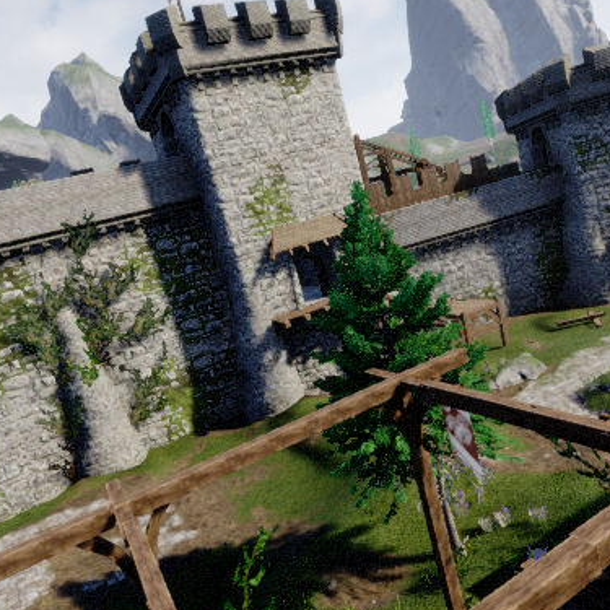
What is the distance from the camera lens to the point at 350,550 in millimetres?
16948

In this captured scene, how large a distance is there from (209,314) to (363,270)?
19.9m

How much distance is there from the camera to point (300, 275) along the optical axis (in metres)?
40.5

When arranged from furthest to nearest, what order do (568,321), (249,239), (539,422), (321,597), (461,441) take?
(568,321) → (249,239) → (321,597) → (461,441) → (539,422)

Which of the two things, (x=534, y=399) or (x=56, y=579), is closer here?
(x=56, y=579)

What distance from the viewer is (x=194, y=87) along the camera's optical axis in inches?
1118

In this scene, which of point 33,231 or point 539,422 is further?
point 33,231

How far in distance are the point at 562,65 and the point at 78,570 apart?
3978cm

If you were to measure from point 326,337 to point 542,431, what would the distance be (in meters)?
24.9

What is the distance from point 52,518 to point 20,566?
765 inches

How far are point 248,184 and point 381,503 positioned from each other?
18905 millimetres

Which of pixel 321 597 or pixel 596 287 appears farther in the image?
pixel 596 287

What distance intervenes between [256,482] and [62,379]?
12270 mm

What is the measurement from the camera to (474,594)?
522 inches

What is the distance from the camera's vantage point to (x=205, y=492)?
2484 centimetres

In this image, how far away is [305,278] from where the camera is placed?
133ft

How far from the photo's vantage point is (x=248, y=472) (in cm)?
2618

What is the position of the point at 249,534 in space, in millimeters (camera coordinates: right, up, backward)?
(-2239, -9161, -20422)

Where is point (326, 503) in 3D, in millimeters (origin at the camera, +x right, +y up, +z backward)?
(814, -8009, -20748)

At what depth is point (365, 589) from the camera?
15.1 metres

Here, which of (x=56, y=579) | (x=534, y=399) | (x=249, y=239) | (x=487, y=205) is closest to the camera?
(x=56, y=579)

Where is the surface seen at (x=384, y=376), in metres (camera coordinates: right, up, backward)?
(1.76, -1.61, -11.64)

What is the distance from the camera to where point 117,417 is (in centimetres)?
2904
